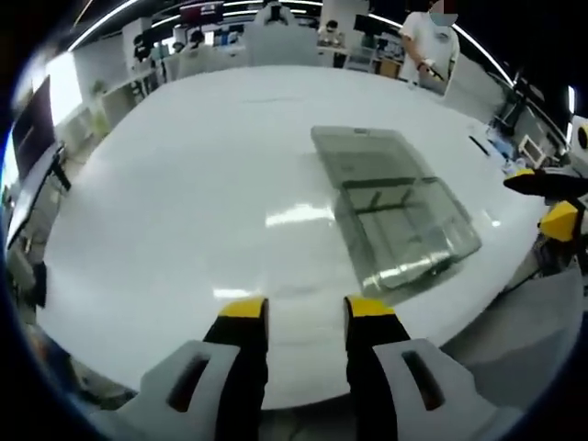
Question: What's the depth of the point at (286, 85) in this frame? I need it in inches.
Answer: approximately 21.5 inches

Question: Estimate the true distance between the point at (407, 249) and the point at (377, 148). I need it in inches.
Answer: approximately 7.1 inches

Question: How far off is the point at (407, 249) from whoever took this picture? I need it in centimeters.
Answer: approximately 20.6 centimeters

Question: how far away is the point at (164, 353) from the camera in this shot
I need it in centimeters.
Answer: approximately 11.5 centimeters

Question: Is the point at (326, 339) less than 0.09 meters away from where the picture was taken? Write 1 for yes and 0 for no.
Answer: 0

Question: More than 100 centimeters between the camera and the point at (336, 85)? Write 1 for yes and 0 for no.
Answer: 0

